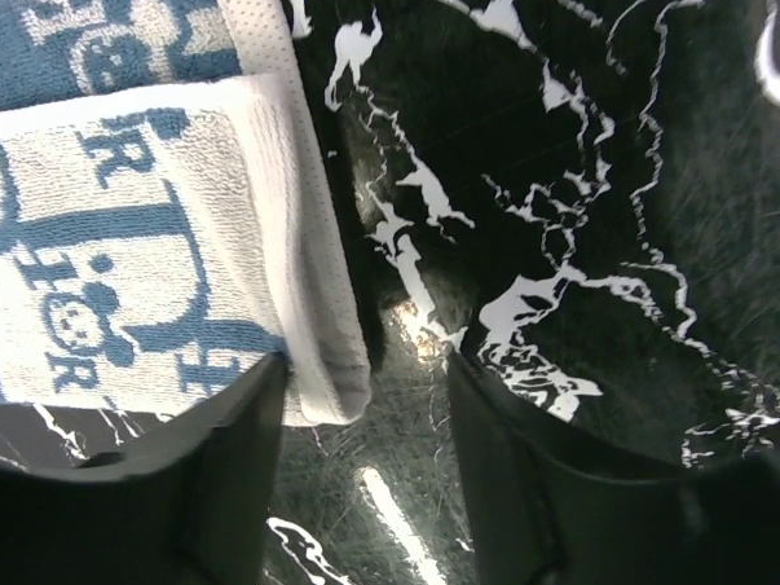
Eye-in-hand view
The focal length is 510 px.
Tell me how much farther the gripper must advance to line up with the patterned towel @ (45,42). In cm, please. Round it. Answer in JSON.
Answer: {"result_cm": 6}
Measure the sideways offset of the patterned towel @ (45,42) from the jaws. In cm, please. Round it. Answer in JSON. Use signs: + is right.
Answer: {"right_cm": -9}
